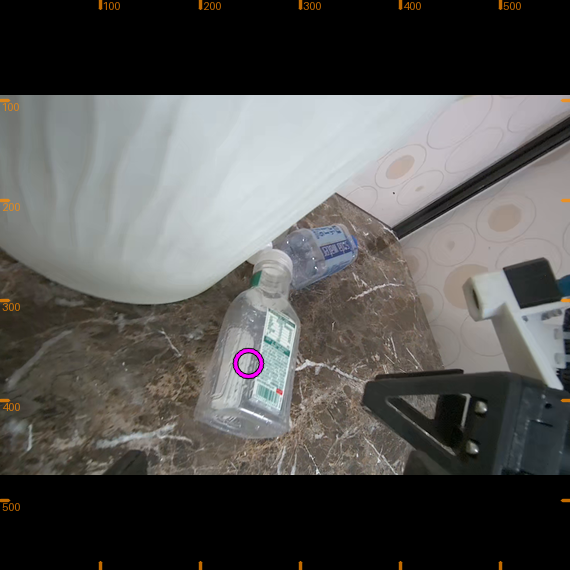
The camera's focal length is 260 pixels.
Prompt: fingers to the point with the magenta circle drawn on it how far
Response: The gap is 0.089 m.

